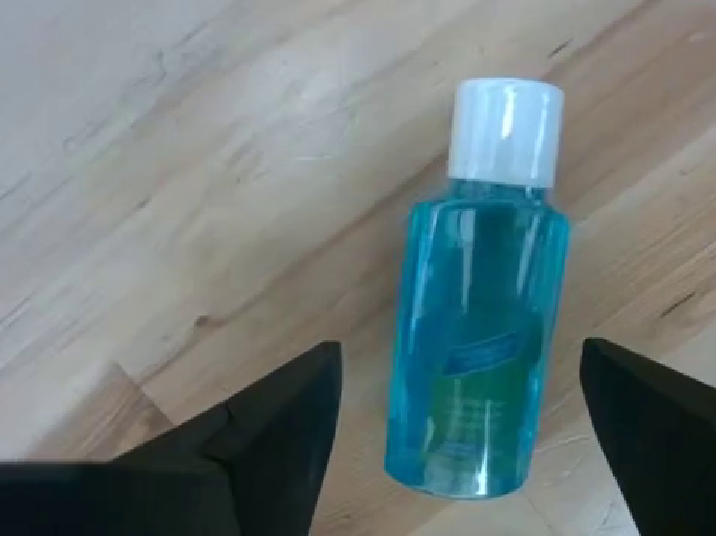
Estimate the actual length of the blue bottle.
=> 8.8 centimetres
Looking at the picture, what's the actual width of the blue bottle?
=> 3.4 centimetres
how far away is the blue bottle from the camera in this shot
=> 9.9 centimetres
